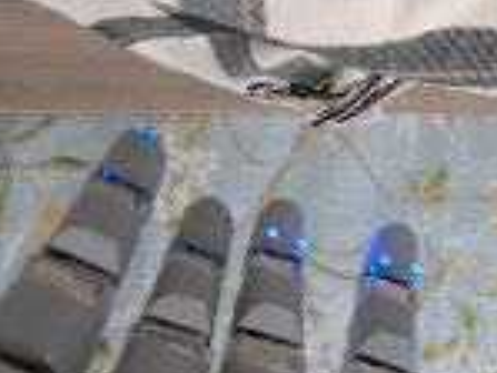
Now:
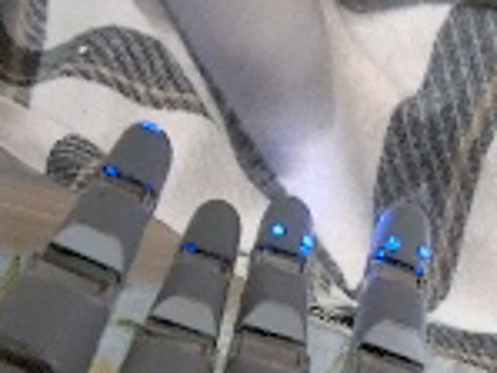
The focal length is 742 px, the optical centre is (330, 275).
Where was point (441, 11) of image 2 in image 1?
out of view
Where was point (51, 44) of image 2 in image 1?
out of view
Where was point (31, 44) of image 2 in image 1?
out of view
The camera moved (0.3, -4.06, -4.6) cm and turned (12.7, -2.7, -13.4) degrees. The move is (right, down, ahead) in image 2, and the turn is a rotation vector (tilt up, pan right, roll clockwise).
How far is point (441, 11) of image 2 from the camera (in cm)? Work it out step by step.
In image 1: out of view, so can't triangulate
Depth by eye ~ 23.1 cm
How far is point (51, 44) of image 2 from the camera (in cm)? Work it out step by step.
In image 1: out of view, so can't triangulate
Depth by eye ~ 28.8 cm
